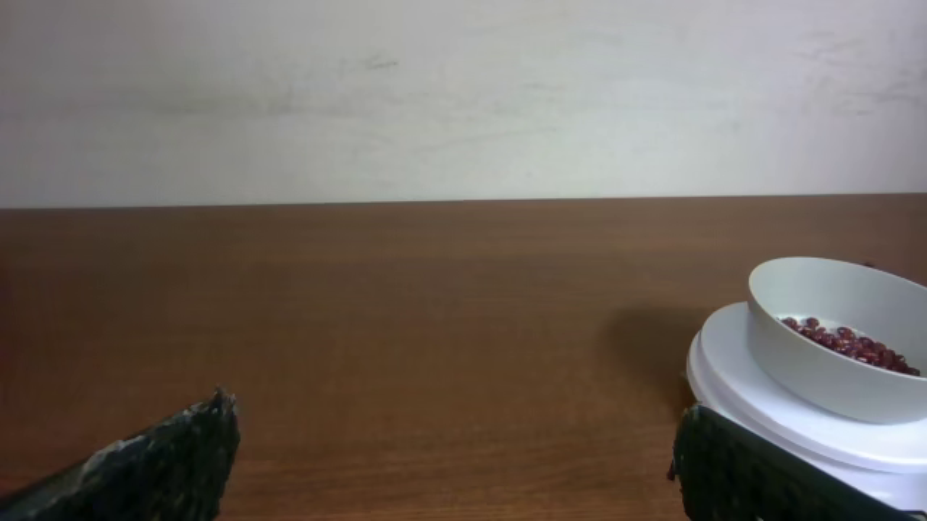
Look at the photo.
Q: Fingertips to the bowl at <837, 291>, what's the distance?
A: 349 millimeters
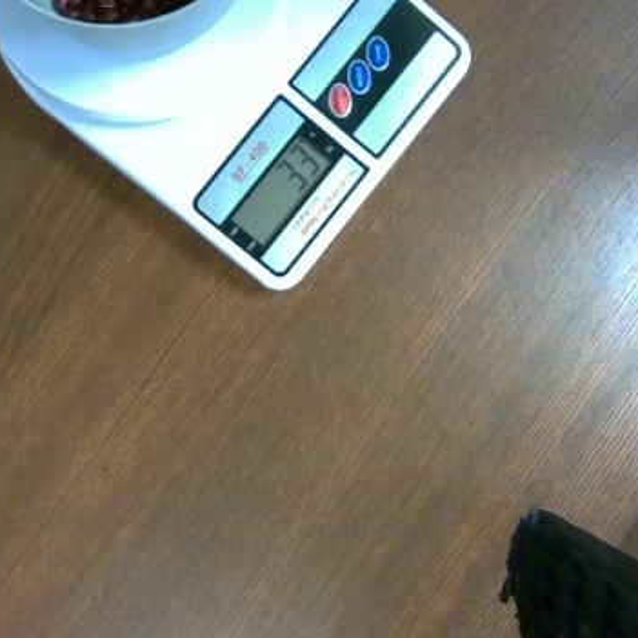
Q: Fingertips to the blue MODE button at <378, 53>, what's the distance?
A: 256 millimeters
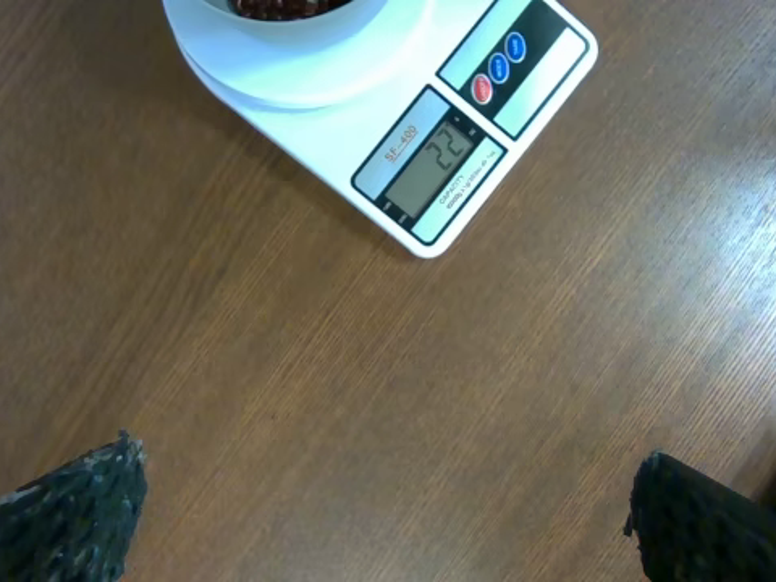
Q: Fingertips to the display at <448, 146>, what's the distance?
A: 217 millimeters
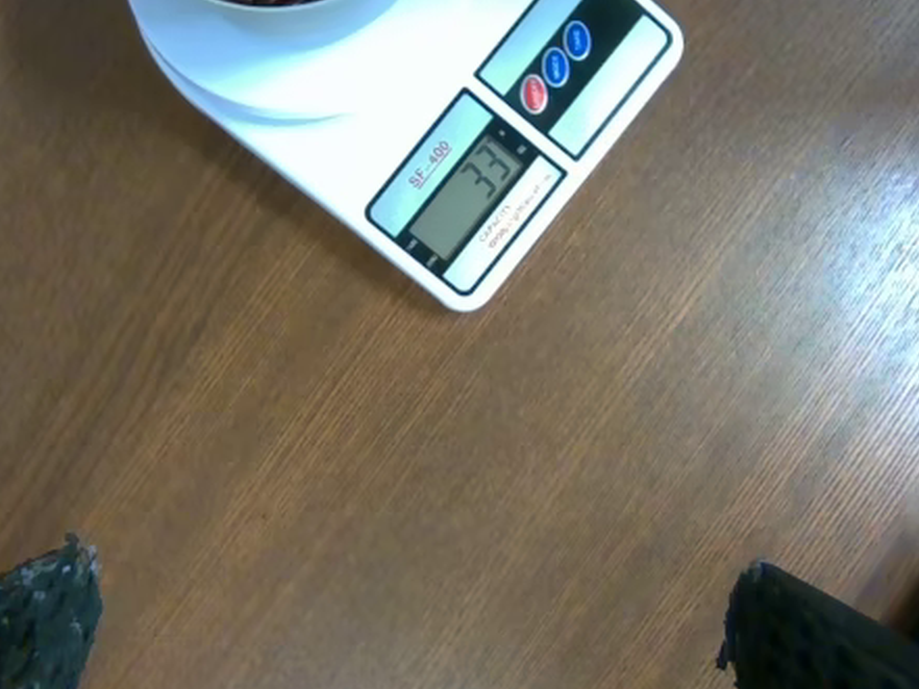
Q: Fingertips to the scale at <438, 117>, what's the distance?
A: 225 millimeters
